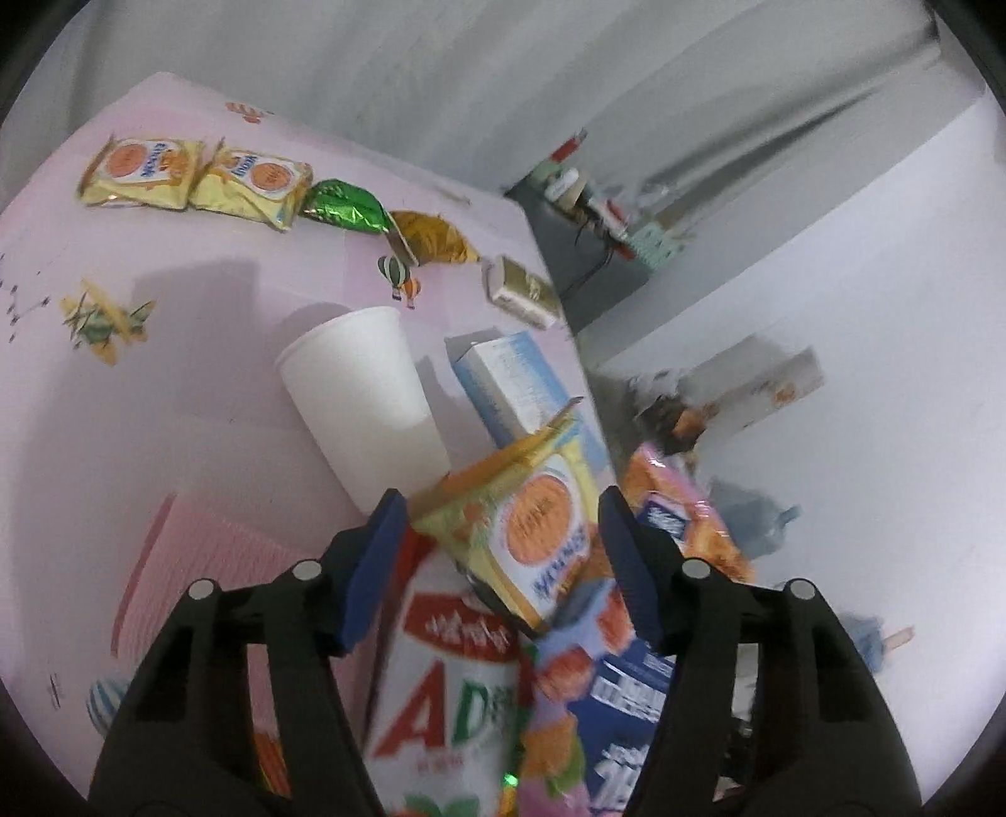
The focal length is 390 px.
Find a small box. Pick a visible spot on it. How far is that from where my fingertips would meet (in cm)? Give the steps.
Where the fingertips would meet: at (504, 501), depth ~ 13.1 cm
Small box: at (522, 291), depth ~ 37.1 cm
Forward = object depth - fingertip depth = 37.1 - 13.1 = 24.0 cm
Right of the fingertips ~ 1.7 cm
Down from the fingertips ~ -14.2 cm
Total distance = sqrt(forward**2 + right**2 + down**2) = sqrt(24.0**2 + 1.7**2 + (-14.2)**2) = 27.9 cm
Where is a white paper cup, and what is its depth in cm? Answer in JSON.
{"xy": [364, 389], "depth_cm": 16.4}
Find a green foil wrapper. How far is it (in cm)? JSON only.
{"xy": [346, 207], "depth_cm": 26.8}
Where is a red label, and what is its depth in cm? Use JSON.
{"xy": [457, 626], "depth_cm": 13.6}
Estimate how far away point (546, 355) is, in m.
0.399
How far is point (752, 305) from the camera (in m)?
1.289
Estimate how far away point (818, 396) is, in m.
1.246
